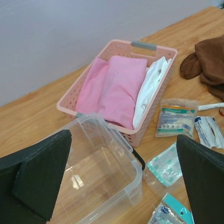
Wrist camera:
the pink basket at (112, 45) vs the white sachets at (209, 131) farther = The pink basket
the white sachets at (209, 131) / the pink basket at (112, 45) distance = 37.1 cm
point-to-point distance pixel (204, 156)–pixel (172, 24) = 76.2 cm
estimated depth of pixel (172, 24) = 72.5 cm
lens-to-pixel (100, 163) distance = 41.3 cm
